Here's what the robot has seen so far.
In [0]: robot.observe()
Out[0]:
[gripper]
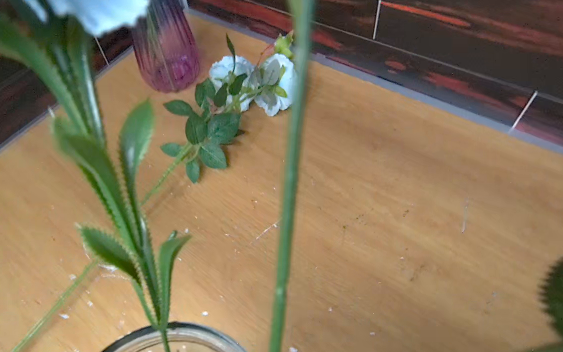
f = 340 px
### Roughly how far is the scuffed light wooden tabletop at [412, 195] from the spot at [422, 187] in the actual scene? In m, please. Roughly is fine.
0.02

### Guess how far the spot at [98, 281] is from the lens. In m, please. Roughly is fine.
0.38

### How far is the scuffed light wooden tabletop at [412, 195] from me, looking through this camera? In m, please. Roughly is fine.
0.44

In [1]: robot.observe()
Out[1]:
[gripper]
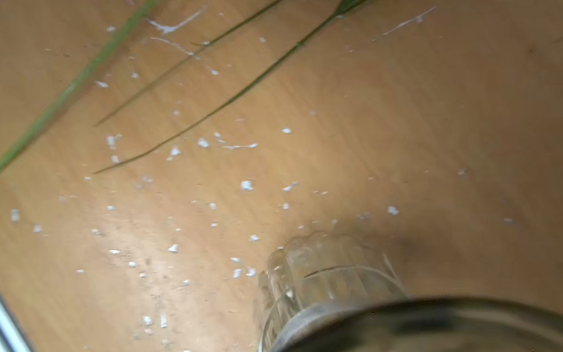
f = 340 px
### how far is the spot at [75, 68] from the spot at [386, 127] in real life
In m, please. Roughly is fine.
0.27

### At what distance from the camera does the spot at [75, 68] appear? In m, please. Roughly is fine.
0.30

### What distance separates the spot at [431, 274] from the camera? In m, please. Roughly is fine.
0.26

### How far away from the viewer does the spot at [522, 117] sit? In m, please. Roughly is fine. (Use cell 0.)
0.50

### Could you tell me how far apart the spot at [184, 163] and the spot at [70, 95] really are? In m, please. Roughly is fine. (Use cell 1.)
0.12

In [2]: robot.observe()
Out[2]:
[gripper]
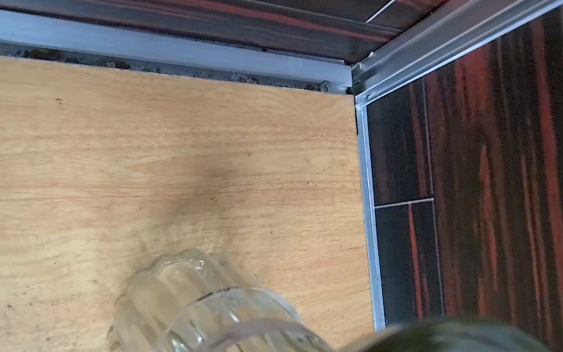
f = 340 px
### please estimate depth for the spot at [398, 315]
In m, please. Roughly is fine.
0.36

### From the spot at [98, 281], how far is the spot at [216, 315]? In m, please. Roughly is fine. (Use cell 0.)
0.16

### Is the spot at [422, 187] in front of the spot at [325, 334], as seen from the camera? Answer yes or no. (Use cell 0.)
No.

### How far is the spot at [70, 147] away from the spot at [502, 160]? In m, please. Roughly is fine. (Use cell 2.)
0.34

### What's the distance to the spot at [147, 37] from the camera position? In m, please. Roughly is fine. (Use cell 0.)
0.53

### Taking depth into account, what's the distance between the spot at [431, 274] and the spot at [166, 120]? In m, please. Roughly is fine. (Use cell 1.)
0.24

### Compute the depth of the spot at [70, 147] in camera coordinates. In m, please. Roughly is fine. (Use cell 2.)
0.22

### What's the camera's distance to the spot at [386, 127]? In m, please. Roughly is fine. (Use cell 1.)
0.28

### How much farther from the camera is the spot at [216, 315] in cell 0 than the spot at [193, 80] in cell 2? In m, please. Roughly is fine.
0.08

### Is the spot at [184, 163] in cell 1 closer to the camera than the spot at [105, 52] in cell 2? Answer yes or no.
No.

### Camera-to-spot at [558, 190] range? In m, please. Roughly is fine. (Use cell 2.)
0.27

